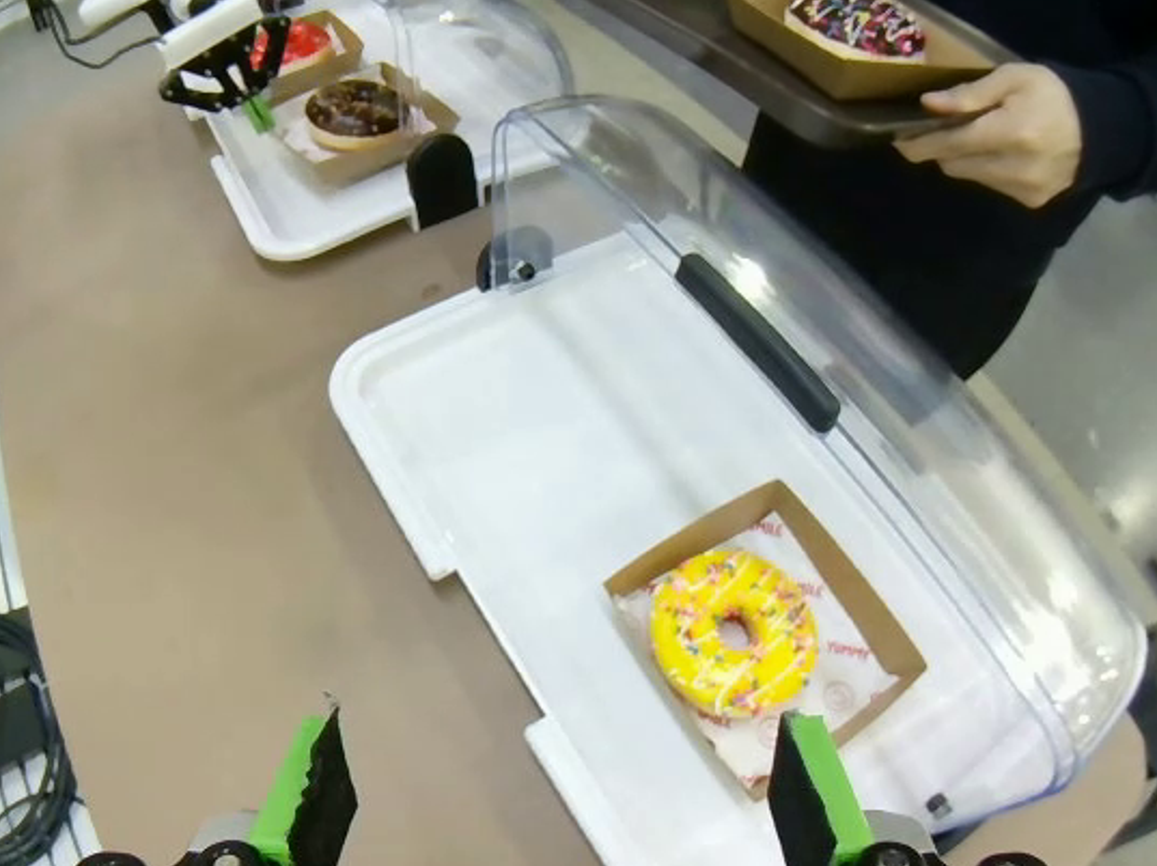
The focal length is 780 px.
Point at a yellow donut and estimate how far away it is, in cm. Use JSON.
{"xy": [718, 587], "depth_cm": 41.1}
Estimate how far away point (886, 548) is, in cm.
45.9
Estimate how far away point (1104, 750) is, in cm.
40.2
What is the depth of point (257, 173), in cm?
62.5
